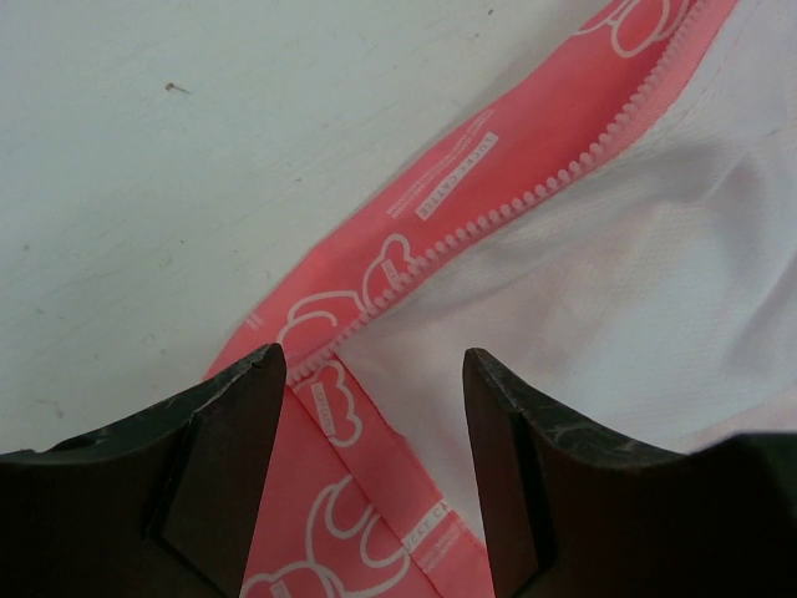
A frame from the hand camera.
### How far is the zipper teeth near [480, 227] from my fingertips?
The fingertips are 5 centimeters from the zipper teeth near [480, 227].

